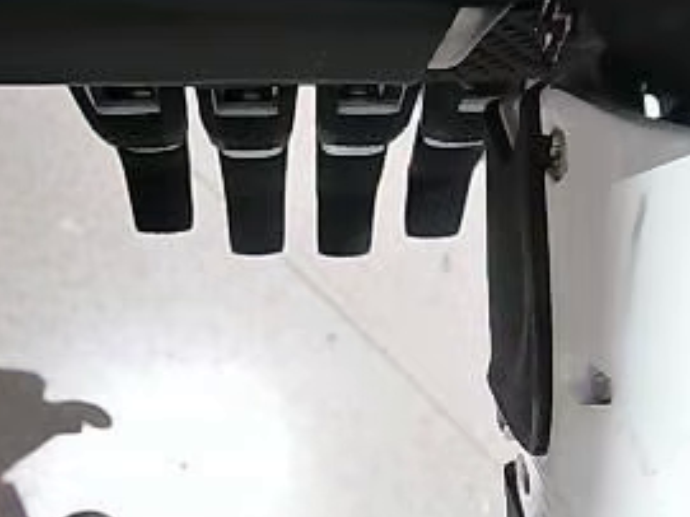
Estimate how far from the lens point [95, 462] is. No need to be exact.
That's 0.65 meters.
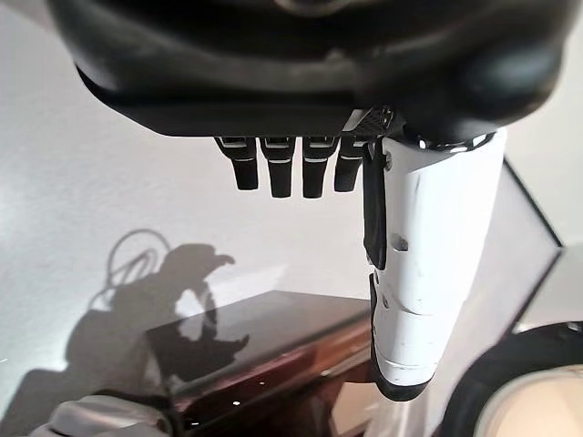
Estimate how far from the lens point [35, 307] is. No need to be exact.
That's 0.46 meters.
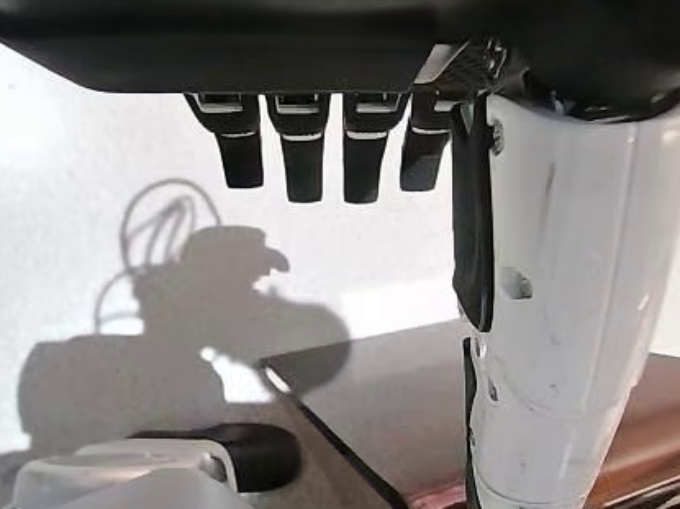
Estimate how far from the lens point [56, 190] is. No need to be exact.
That's 0.53 meters.
